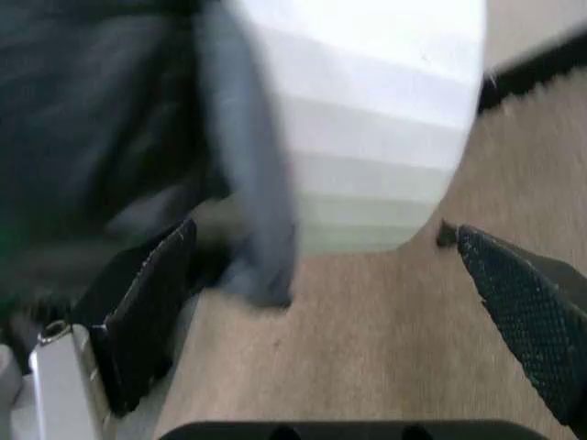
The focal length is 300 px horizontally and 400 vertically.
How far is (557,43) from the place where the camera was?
1.360ft

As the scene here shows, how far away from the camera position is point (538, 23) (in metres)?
0.405

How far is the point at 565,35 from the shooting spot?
0.405 metres

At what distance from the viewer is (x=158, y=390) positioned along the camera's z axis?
800 millimetres

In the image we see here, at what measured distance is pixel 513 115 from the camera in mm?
483

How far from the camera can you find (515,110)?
0.482 meters

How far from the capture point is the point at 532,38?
419mm

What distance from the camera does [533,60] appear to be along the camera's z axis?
0.435 metres

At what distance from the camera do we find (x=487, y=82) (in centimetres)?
47.7
